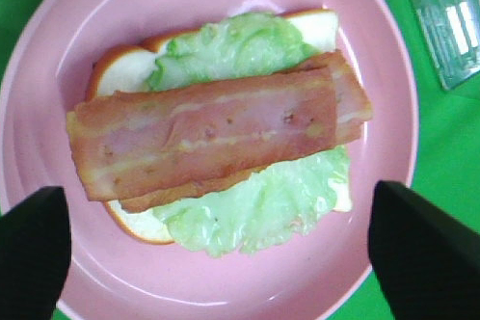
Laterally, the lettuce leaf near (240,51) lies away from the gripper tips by 1 centimeter to the right.
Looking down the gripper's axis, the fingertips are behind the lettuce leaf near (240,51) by 11 centimeters.
